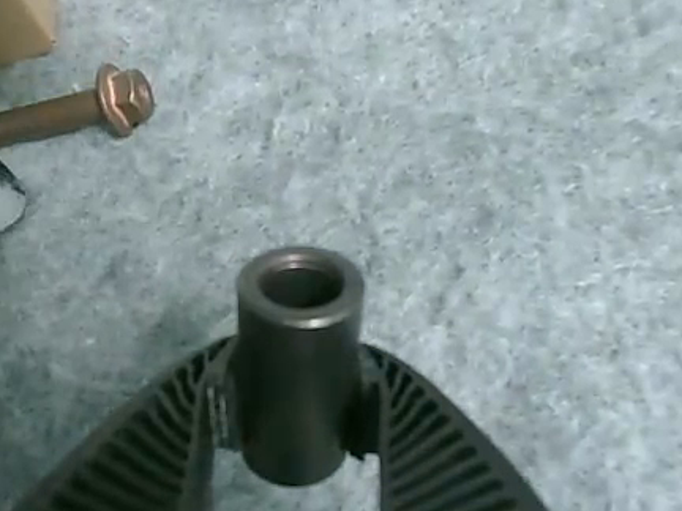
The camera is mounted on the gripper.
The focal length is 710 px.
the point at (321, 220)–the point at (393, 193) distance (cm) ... 2.0
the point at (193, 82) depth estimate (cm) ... 21.2
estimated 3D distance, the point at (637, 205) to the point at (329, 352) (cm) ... 10.5
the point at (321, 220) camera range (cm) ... 18.6
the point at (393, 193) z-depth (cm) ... 18.6
